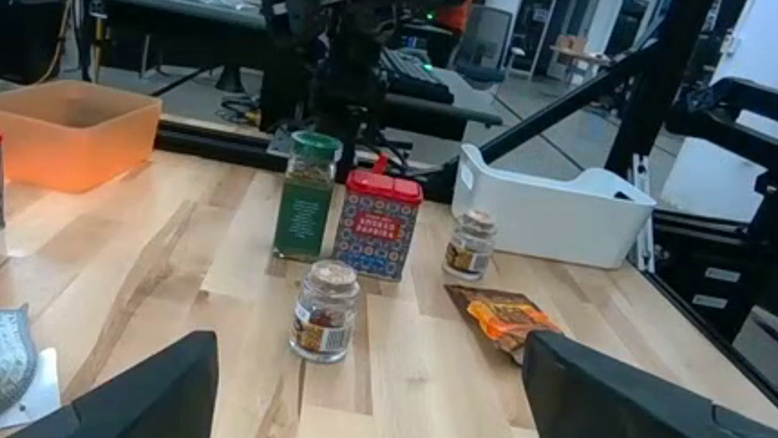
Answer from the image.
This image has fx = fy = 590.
Measured sideways from the fingers, the position of the green cap is 0.5 inches to the left.
The camera depth at the green cap is 19.2 inches.
